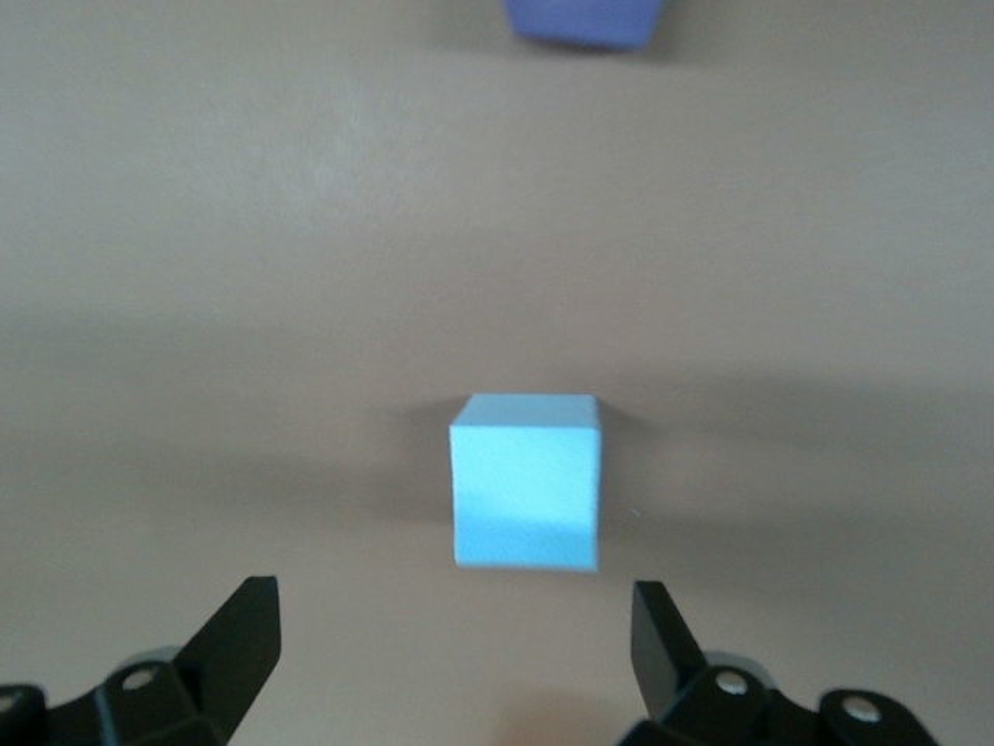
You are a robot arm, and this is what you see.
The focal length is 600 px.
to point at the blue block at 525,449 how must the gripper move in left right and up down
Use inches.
0.8 inches right; 0.9 inches up

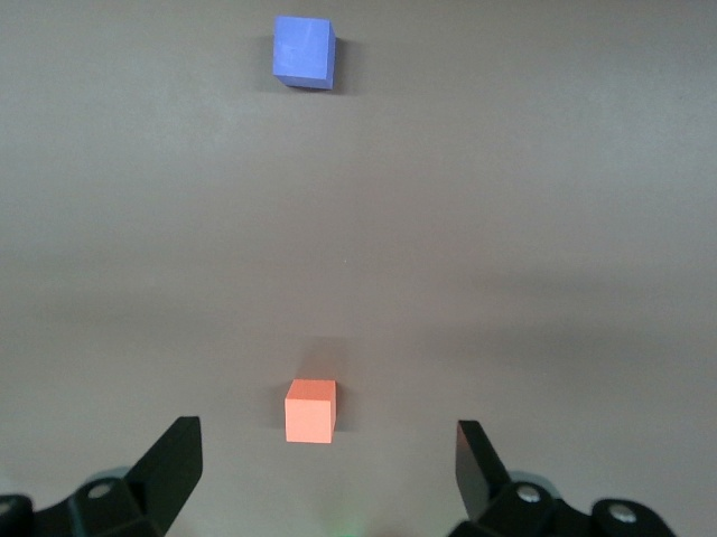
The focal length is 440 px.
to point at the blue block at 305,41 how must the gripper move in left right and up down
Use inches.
1.8 inches left; 10.6 inches up

